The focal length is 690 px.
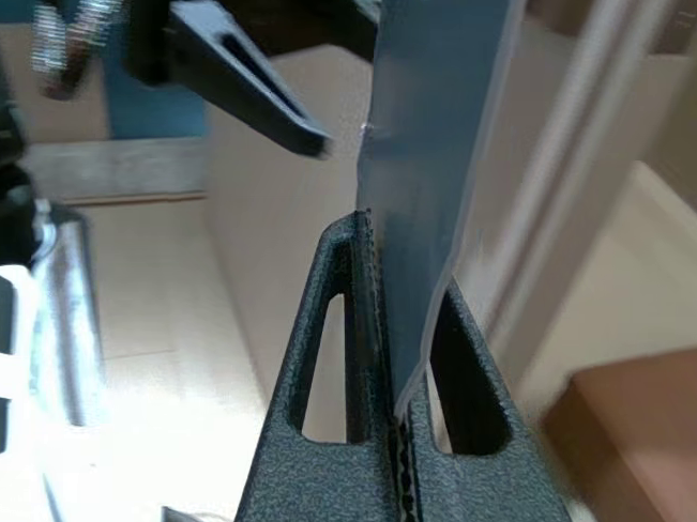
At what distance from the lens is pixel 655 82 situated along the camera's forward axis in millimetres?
396

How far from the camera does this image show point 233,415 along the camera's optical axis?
3.549 ft

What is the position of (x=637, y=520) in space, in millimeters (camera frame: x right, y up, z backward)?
(234, -212, -560)

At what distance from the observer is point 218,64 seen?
0.23 m

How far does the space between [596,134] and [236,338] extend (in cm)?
90.3

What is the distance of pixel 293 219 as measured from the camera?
0.88m

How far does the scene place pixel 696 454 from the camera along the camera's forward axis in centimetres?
55.7

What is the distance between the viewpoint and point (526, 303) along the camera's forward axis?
486 mm

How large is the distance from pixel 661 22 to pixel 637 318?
0.48 m

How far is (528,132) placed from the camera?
418 mm

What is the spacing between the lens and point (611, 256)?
85.4 centimetres

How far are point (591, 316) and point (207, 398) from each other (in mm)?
627

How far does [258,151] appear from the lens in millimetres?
1020

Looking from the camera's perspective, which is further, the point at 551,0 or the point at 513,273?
the point at 513,273

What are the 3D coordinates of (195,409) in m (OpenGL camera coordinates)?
(-0.251, -0.242, -1.090)

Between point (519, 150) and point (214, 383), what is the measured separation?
2.701 feet

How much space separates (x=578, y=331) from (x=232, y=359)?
614mm

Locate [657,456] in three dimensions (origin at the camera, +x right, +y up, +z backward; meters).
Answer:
(0.247, -0.157, -0.554)

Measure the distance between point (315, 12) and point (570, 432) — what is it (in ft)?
1.60
